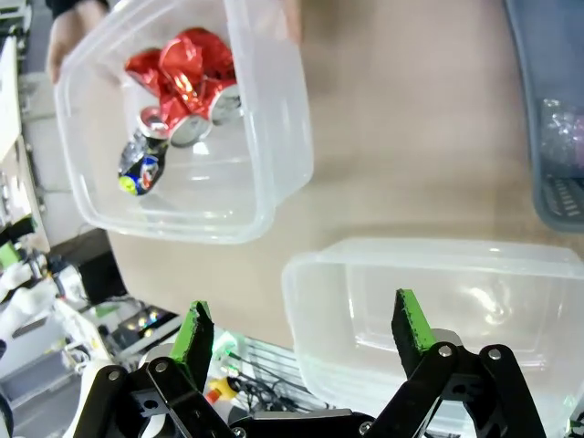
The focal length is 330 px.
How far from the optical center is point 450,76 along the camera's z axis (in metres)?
0.272

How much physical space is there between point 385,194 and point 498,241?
134 mm

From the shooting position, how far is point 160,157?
37.4 centimetres

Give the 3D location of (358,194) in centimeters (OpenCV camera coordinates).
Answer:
(7.4, -3.5, 37.0)

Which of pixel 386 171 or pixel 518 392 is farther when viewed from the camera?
pixel 386 171

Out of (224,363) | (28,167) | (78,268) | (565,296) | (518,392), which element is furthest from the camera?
(78,268)

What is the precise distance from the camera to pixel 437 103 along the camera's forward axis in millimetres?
288

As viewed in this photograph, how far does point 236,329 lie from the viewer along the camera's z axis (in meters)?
0.590

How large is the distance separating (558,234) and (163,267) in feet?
2.235

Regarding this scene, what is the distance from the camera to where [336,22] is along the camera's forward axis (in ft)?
1.030

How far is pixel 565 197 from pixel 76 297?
1.965 meters

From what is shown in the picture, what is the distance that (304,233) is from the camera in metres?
0.430

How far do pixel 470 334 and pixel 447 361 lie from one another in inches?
12.38

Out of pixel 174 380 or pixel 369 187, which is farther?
pixel 369 187

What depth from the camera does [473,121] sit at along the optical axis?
27.5 centimetres

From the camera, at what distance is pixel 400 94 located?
30.7cm

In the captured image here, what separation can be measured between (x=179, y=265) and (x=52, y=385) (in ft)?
18.106

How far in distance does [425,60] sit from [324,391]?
0.403m

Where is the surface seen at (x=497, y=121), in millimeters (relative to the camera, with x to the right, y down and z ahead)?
(194, -98, 261)

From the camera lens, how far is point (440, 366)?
8.8 cm

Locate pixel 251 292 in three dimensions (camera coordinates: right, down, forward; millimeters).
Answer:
(-67, 109, 528)

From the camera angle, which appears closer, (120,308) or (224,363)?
(224,363)

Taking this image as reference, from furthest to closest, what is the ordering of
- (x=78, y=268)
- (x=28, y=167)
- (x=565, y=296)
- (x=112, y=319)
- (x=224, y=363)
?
(x=112, y=319), (x=78, y=268), (x=28, y=167), (x=224, y=363), (x=565, y=296)
